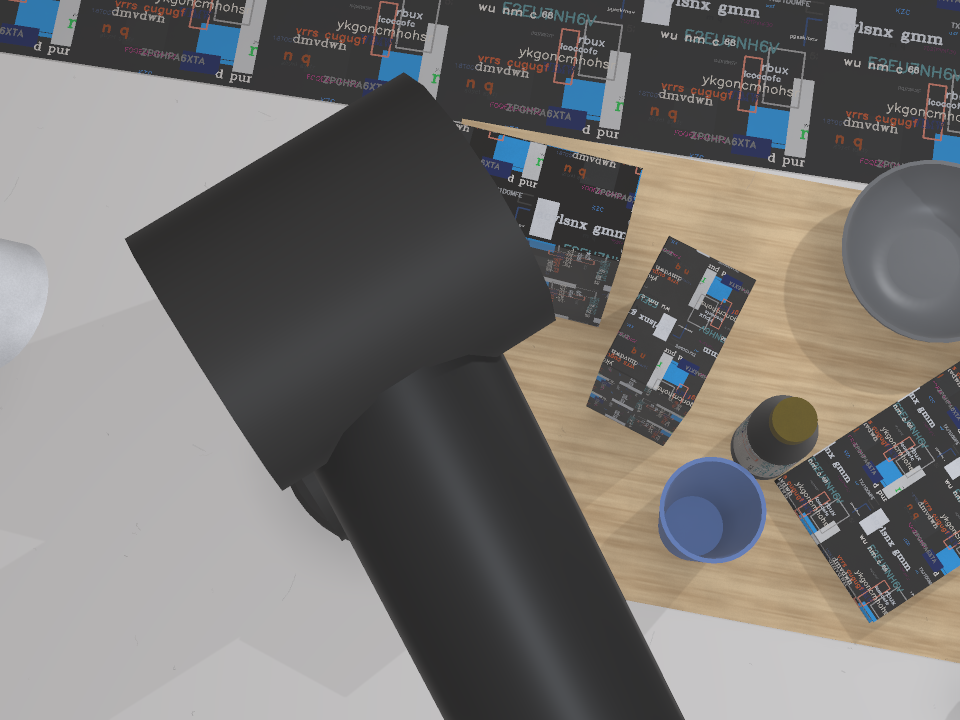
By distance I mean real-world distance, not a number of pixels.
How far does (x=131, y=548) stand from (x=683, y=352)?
0.429m

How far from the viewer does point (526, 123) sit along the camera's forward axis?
2127 millimetres

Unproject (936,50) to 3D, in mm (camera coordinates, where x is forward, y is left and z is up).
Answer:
(2149, -590, 400)

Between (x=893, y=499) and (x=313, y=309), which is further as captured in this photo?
(x=893, y=499)

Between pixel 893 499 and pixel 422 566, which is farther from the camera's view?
pixel 893 499

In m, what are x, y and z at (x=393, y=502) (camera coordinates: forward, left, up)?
(0.591, 0.031, -0.051)

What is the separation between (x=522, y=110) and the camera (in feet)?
6.992

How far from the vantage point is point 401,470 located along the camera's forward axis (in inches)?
23.07

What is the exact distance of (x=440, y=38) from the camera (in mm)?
2151

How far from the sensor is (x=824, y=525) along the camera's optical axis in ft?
3.905

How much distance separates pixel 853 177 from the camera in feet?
6.935

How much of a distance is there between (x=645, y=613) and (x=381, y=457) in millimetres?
642

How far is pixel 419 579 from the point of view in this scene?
1.961 ft

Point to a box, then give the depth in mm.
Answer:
(669,341), 1067 mm

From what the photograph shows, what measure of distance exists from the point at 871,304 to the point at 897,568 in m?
0.192

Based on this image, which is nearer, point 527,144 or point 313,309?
point 313,309

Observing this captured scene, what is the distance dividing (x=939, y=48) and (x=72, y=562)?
1412 millimetres

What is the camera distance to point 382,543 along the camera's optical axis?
1.971 ft

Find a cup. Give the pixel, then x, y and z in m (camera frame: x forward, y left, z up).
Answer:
(711, 511), at (1.202, -0.167, -0.110)
